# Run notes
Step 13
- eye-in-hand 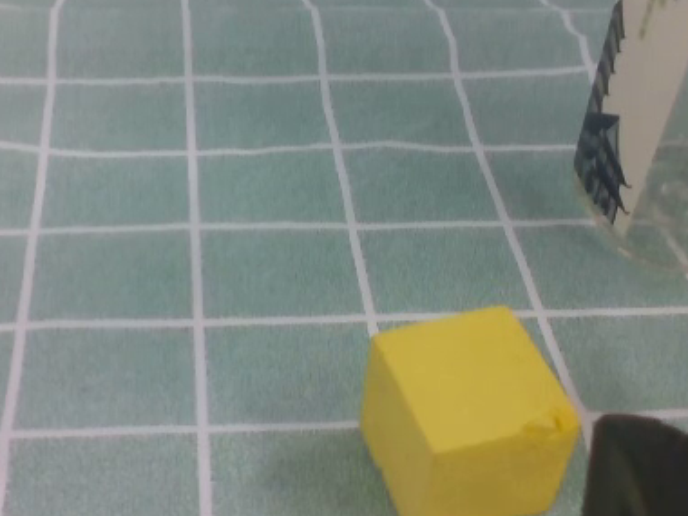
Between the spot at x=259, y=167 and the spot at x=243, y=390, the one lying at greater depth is the spot at x=259, y=167.
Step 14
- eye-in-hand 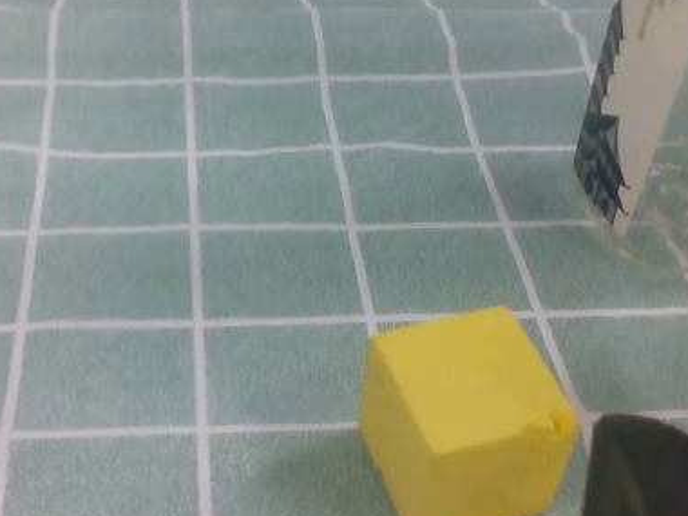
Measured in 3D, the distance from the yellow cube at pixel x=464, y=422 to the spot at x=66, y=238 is 5.6 in.
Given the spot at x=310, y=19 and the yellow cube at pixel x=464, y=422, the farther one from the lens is the spot at x=310, y=19.
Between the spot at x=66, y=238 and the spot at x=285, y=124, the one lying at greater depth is the spot at x=285, y=124.
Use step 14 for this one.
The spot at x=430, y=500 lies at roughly 9.3 in from the camera.
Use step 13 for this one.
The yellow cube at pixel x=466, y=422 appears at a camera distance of 9.0 in.
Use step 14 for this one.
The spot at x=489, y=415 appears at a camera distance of 9.1 in.
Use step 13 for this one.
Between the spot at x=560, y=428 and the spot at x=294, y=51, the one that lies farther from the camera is the spot at x=294, y=51.
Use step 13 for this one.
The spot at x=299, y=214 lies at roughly 13.1 in from the camera.
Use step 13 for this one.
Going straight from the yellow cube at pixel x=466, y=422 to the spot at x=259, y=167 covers 5.7 in.
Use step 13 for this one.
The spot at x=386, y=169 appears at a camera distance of 13.9 in.
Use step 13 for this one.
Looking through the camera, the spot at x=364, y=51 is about 16.0 in away.
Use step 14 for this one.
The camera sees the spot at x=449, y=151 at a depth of 14.4 in.
